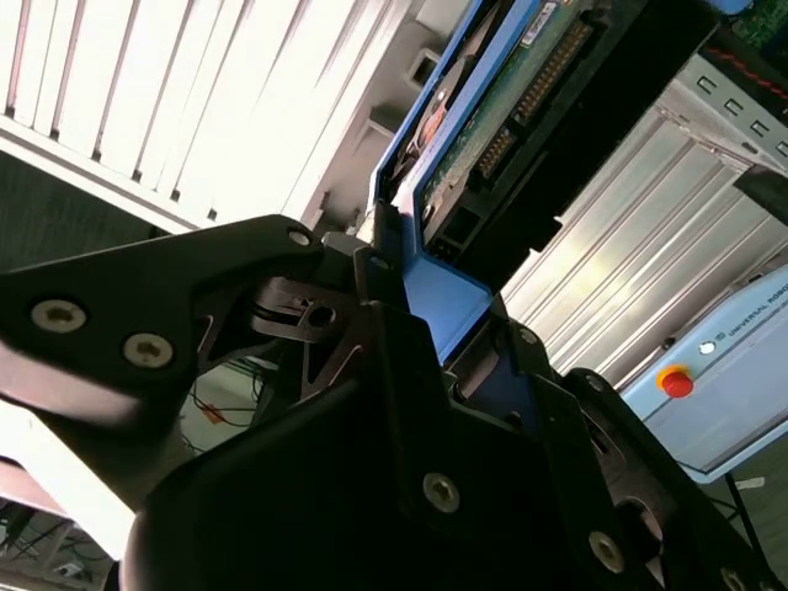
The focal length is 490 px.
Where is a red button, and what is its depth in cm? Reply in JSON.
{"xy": [676, 383], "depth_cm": 52.2}
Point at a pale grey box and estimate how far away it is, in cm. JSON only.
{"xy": [739, 408], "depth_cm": 57.8}
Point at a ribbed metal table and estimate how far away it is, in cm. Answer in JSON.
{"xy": [186, 86], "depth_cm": 42.9}
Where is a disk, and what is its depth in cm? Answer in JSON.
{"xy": [493, 111], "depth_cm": 12.9}
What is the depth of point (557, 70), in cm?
10.9
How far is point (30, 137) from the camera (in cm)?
45.3
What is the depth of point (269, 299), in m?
0.103
